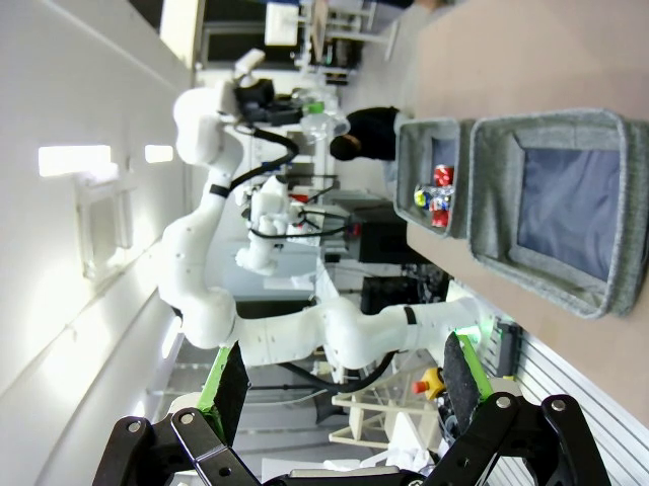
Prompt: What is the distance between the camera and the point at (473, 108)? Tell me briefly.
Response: Estimated at 0.66 meters.

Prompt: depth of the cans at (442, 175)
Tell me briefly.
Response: Somewhere near 0.71 meters.

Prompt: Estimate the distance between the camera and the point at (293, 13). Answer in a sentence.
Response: I'd estimate 4.24 meters.

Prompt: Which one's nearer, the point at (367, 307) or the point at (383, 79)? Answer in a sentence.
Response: It looks like the point at (367, 307) is nearer.

